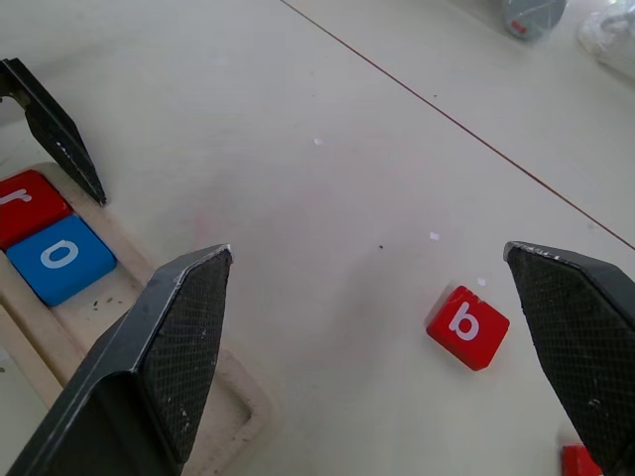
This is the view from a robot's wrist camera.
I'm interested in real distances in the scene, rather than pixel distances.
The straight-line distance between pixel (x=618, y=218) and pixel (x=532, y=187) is 5.8 cm.
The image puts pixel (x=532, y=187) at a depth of 24.8 cm.
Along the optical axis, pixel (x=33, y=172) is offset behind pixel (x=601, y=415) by 11.7 cm.
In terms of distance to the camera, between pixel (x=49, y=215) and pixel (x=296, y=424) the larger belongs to pixel (x=49, y=215).
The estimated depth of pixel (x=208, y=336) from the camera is 8.4 cm.
